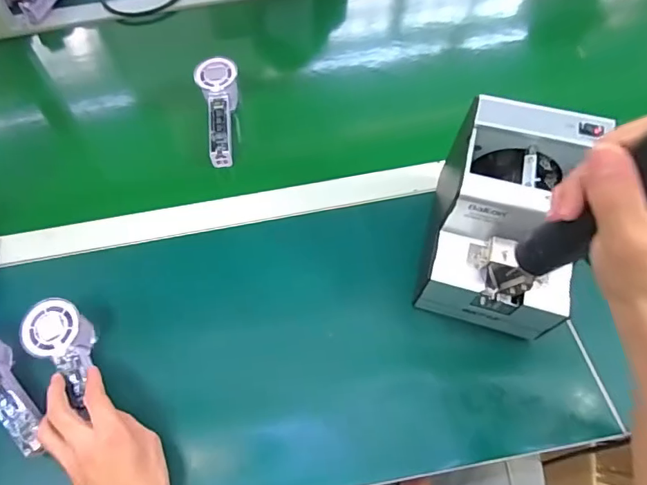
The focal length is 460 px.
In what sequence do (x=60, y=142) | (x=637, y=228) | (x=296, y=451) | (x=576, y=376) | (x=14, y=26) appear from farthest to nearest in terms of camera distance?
1. (x=60, y=142)
2. (x=14, y=26)
3. (x=576, y=376)
4. (x=296, y=451)
5. (x=637, y=228)

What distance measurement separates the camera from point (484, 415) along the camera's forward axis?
472 millimetres

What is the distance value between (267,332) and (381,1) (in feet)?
2.50

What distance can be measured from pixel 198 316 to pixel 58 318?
0.487 feet

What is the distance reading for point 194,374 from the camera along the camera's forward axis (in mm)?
486

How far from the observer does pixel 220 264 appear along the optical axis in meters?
0.56

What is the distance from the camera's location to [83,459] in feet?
1.18

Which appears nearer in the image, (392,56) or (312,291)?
(312,291)

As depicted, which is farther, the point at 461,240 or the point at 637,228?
the point at 461,240

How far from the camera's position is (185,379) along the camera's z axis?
47.9cm

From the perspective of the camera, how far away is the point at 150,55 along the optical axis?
5.672 ft

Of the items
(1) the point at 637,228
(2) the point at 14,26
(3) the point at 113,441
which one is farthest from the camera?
(2) the point at 14,26

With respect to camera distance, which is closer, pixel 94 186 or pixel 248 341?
pixel 248 341

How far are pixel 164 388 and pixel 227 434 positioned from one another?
0.264ft

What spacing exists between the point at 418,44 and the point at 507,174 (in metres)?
0.37

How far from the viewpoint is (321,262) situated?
581 millimetres

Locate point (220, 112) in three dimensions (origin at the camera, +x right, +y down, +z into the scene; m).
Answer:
(-0.141, -0.175, 0.610)

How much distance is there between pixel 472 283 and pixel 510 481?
0.30 m

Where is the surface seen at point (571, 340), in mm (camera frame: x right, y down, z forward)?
(259, 103, 523)

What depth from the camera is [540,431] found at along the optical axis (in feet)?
1.54

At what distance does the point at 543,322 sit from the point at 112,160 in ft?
3.08

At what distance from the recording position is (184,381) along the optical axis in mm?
478

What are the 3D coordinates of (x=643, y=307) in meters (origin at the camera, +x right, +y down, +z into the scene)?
(0.183, 0.037, 0.291)
